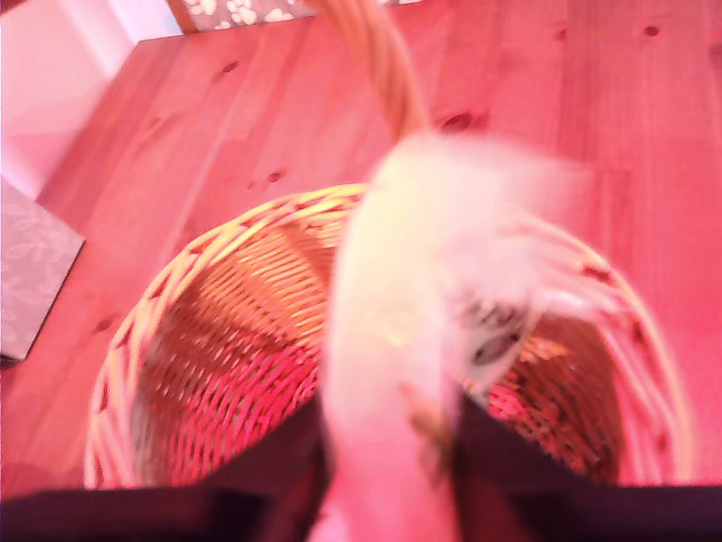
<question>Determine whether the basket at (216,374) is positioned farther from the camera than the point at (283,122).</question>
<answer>no</answer>
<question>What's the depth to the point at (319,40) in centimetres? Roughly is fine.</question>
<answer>48cm</answer>
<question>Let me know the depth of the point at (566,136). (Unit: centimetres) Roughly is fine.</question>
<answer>34cm</answer>
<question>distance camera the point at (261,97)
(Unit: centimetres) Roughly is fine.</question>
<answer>47cm</answer>
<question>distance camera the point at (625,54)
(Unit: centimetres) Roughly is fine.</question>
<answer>36cm</answer>
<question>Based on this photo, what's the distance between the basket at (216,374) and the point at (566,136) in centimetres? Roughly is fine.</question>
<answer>27cm</answer>
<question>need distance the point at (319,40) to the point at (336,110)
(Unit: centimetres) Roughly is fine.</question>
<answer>10cm</answer>
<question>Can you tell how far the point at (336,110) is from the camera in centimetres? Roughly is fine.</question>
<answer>43cm</answer>
